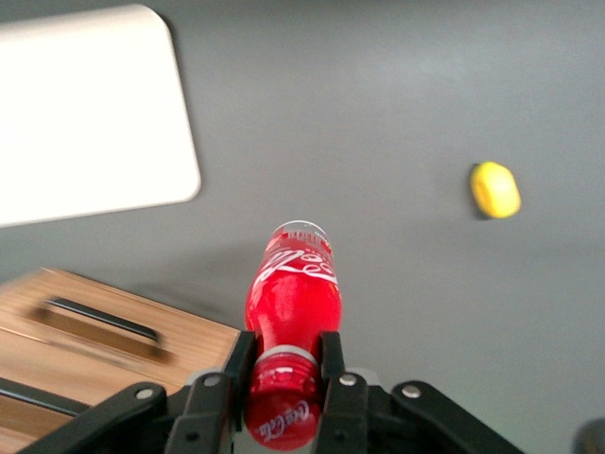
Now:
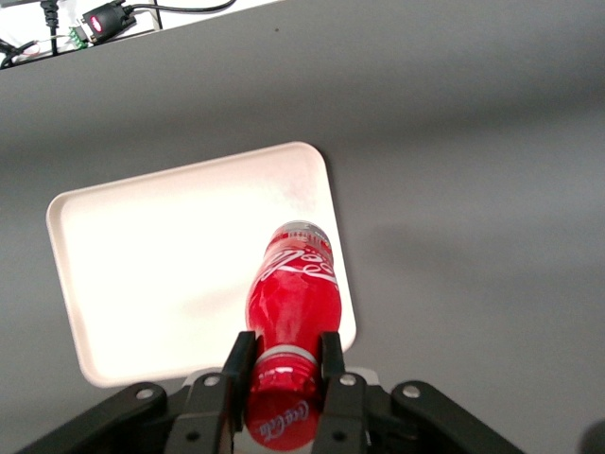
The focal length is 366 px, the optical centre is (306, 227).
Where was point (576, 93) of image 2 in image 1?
out of view
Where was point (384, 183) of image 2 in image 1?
[223, 59]
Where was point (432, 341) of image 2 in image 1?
[264, 199]
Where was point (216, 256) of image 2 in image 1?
[79, 119]
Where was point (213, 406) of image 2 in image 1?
on the gripper
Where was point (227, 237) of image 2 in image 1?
[88, 102]
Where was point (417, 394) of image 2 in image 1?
on the gripper
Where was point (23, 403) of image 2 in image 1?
out of view
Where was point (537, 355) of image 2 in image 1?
[347, 213]
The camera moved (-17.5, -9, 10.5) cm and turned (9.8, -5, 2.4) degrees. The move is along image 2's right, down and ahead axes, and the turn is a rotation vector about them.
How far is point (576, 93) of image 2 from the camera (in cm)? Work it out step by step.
In image 1: out of view, so can't triangulate
Depth by eye ≈ 42.3 cm
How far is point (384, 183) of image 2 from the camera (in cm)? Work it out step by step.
In image 1: (223, 59)
Lens distortion: small
Without the rotation = (223, 59) rotated by (-9.8, 5, -2.4) degrees = (255, 135)
Shift in x = 255 − 384 = -129 px
Pixels from centre = 255 − 306 = -51 px
Depth = (focal length × move right − pixels from centre × move ahead) / shift = (366 × (-17.5) − (-51) × 10.5) / (-129) = (-6405 − (-535.5)) / (-129) = -5869.5 / (-129) = 45.5 cm
